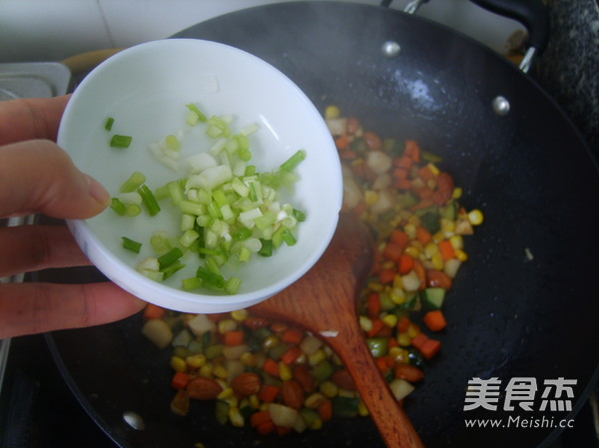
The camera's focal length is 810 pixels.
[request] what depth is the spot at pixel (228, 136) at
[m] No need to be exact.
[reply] Close to 0.32 m.
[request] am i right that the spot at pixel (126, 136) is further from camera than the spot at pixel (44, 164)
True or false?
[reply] True
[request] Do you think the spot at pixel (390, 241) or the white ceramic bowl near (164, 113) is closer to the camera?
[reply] That would be the white ceramic bowl near (164, 113).
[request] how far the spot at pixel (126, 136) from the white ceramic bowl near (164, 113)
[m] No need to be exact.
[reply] Roughly 0.02 m in a straight line.
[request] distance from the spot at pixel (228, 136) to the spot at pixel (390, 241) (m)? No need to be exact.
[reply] Just about 0.13 m.
